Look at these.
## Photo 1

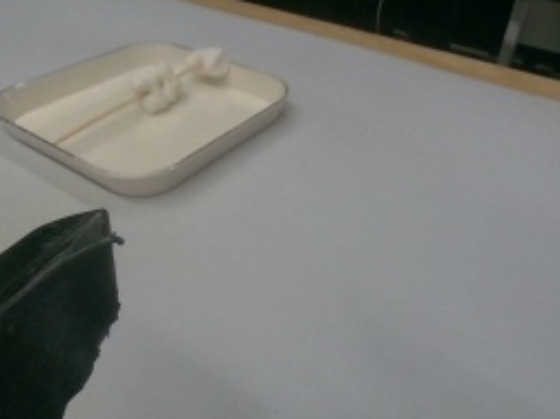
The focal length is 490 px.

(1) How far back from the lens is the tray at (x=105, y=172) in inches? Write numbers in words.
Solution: Ten inches.
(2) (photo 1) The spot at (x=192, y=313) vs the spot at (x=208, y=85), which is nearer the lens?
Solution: The spot at (x=192, y=313).
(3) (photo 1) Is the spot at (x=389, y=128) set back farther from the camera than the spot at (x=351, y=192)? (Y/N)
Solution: Y.
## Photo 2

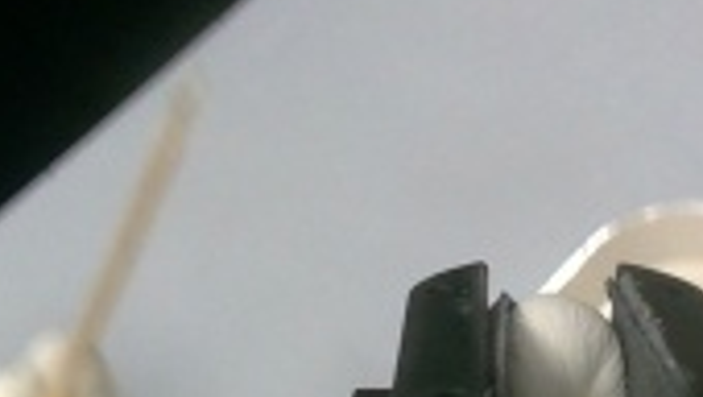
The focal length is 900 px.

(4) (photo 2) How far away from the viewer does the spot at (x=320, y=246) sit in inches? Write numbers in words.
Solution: Fourteen inches.
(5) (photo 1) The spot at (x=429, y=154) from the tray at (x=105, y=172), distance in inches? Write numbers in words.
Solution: Eight inches.
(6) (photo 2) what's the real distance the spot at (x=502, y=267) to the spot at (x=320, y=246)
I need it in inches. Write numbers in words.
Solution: Three inches.
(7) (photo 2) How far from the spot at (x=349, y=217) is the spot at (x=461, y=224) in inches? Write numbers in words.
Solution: Two inches.
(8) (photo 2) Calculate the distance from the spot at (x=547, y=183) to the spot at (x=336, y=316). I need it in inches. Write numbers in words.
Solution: Three inches.
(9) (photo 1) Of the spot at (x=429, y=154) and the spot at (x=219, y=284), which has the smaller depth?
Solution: The spot at (x=219, y=284).
